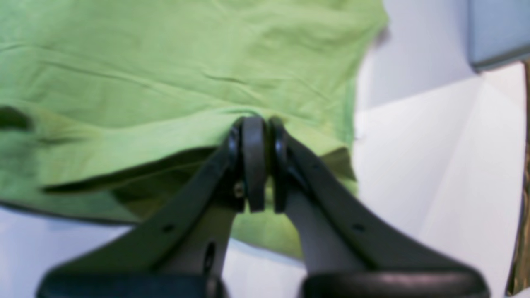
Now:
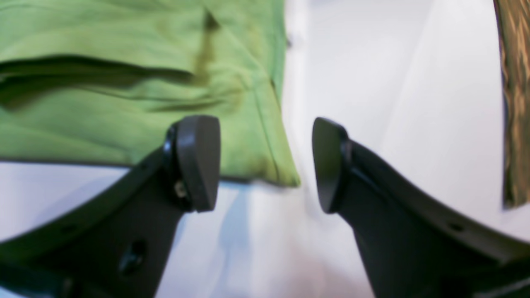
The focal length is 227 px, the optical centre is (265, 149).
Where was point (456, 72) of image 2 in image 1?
[483, 172]
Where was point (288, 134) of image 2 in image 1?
hidden
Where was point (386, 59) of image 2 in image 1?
[427, 157]
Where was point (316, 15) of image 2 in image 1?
[376, 116]
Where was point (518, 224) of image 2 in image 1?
out of view
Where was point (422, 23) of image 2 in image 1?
[459, 128]
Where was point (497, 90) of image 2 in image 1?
[516, 190]
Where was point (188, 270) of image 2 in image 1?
out of view
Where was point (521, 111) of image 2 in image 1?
out of view
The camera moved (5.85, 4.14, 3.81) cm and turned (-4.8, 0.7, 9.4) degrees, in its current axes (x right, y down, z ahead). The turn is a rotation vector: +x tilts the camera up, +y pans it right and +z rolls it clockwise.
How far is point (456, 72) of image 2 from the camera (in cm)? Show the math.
Match in image 1: (483, 172)
Lens distortion: small
With the camera's turn undone = (483, 172) rotated by (4.8, -0.7, -9.4) degrees = (477, 118)
Shift in y = 118 - 72 = 46 px
Pixels from centre = 118 - 149 = -31 px
Depth = (focal length * move down - pixels from centre * move ahead) / shift = (227 * 4.14 - (-31) * 3.81) / 46 = (939.78 - (-118.11)) / 46 = 1057.89 / 46 = 23.0 cm
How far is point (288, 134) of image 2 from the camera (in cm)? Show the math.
Match in image 1: hidden, so can't triangulate
Depth by eye: about 18.1 cm
